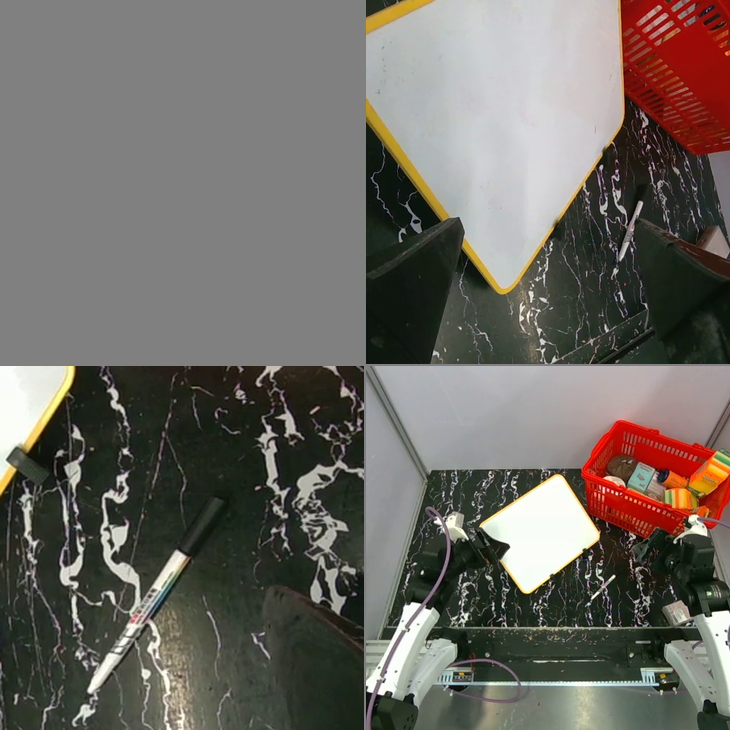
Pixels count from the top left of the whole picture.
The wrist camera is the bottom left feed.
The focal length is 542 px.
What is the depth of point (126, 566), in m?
0.382
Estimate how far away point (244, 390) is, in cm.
35.0
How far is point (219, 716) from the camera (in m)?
0.344
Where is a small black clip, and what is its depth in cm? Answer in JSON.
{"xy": [28, 465], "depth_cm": 38.5}
